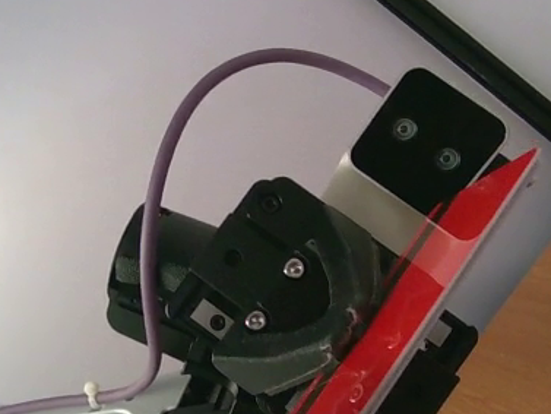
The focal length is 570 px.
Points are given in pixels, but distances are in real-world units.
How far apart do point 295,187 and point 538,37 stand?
0.627 m

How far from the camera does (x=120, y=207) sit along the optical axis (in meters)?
0.761

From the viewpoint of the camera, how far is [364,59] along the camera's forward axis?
0.808m

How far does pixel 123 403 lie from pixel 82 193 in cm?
48.1

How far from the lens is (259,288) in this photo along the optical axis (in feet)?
0.621

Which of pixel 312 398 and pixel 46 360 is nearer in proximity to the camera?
pixel 312 398

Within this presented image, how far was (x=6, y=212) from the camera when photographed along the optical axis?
744mm

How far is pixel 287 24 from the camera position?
79.8cm

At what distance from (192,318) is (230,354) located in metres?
0.040

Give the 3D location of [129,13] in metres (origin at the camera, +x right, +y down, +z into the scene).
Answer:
(-0.196, -0.257, 0.775)

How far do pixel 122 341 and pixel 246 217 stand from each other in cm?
60.7

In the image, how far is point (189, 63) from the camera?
0.781 metres

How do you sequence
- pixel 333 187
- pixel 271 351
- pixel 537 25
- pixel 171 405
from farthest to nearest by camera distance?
pixel 537 25 → pixel 171 405 → pixel 333 187 → pixel 271 351

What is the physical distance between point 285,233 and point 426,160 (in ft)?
0.184

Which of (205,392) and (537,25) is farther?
(537,25)

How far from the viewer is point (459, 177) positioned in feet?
0.676

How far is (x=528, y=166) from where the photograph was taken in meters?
0.104

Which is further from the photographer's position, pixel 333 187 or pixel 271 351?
pixel 333 187

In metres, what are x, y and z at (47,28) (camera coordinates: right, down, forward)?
(-0.304, -0.236, 0.761)

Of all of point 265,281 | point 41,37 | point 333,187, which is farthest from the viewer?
point 41,37

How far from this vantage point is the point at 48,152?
2.473ft

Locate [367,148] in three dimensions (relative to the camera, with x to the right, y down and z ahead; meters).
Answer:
(0.033, -0.020, 0.210)

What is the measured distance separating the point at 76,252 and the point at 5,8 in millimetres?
337
